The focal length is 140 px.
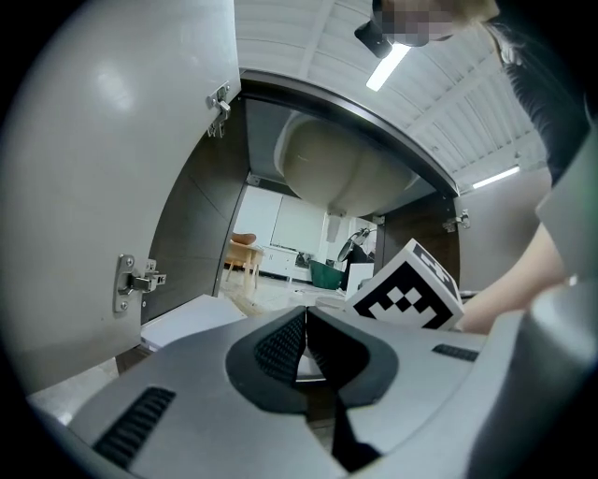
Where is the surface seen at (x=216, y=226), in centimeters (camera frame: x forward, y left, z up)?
(39.8, 26.0, 3.7)

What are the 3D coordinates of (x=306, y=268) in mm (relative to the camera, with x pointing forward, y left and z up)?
(4064, -180, -880)

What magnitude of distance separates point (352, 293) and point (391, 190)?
1.540m

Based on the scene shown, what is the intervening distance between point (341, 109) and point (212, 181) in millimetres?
335

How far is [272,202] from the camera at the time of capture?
4213 mm

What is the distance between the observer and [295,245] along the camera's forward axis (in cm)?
427.5

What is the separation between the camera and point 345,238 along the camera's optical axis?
469.5cm

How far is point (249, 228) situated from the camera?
387.4cm

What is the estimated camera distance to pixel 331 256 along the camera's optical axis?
448.5 cm

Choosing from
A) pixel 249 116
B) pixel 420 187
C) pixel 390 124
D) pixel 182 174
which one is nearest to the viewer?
pixel 182 174

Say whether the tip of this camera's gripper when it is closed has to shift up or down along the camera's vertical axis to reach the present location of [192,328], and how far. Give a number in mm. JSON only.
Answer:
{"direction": "down", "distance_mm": 108}

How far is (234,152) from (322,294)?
2513 millimetres

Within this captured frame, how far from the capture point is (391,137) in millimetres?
263

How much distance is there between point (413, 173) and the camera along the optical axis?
39.8cm

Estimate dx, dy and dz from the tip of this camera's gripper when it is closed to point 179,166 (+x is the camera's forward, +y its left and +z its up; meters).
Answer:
(0.033, 0.170, 0.151)

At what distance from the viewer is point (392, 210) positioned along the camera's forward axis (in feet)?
2.236

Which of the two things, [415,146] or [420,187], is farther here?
[420,187]

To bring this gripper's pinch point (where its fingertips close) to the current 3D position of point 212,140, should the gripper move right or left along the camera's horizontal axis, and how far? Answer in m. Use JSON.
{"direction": "left", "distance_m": 0.189}

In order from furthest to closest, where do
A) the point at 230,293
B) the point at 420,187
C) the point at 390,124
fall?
the point at 230,293 > the point at 420,187 > the point at 390,124

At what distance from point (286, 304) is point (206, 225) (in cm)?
119.8

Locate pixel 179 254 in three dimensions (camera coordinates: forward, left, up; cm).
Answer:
(23.1, 24.1, -3.2)

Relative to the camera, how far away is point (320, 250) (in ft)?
14.680

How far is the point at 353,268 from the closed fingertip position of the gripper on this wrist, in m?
1.843

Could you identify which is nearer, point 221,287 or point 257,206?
point 221,287

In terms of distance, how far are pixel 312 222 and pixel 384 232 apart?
385.2 cm

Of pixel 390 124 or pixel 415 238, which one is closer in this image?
pixel 390 124

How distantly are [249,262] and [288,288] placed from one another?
4.899 feet
